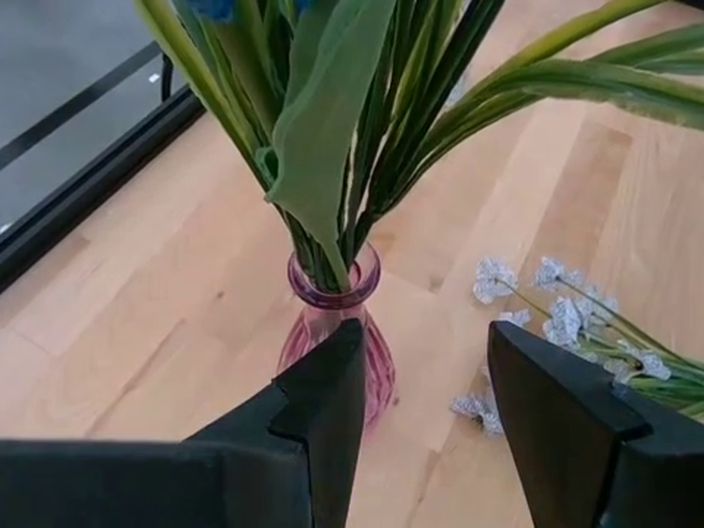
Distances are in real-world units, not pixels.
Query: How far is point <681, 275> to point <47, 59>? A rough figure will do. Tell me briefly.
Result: Just about 7 feet.
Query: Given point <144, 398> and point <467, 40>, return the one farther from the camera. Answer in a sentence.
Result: My answer is point <144, 398>.
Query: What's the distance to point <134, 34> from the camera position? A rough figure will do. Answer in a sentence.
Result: The camera is 6 feet from point <134, 34>.
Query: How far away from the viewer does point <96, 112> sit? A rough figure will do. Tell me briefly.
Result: Estimated at 5 feet.
